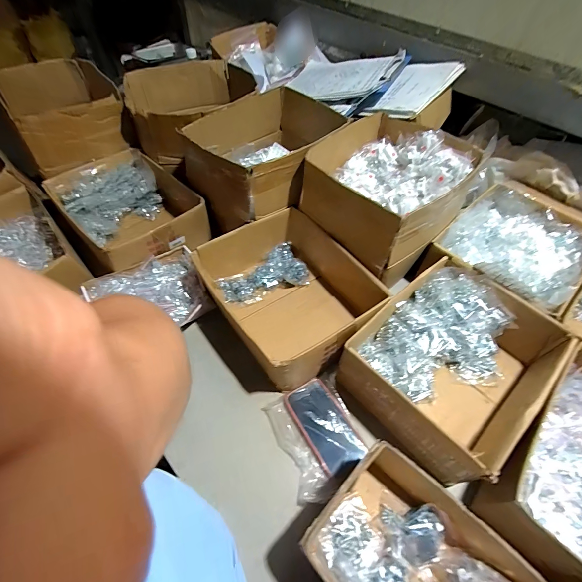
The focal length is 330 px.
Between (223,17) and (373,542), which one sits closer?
(373,542)

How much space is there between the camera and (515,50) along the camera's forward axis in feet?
2.288

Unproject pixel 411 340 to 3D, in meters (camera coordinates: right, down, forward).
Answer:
(0.215, 0.089, 0.582)

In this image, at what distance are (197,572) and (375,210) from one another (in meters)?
0.538

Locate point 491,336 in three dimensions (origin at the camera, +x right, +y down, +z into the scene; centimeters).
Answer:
(38.6, 8.7, 62.8)

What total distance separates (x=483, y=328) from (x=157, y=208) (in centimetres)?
82.9

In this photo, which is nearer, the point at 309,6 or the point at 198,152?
the point at 198,152

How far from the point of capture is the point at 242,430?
0.567 metres

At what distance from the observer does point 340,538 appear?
411 millimetres

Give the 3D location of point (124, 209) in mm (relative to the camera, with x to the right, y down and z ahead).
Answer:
(-439, -214, 861)

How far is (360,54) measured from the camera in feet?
3.065

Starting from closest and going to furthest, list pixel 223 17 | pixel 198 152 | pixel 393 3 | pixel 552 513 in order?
1. pixel 552 513
2. pixel 198 152
3. pixel 393 3
4. pixel 223 17

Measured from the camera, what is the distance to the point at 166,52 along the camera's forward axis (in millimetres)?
1511

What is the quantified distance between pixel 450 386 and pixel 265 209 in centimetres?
50.8

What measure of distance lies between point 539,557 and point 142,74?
140.3 cm

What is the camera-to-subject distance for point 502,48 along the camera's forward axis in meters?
0.711

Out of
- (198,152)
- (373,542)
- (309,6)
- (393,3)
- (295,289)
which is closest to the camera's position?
(373,542)

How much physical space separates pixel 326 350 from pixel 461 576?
0.328 m

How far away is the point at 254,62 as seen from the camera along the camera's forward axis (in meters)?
1.074

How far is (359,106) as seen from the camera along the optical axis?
0.785m

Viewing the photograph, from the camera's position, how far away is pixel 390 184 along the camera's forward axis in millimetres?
753

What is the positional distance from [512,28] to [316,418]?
0.881 metres

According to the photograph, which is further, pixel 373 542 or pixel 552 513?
pixel 552 513
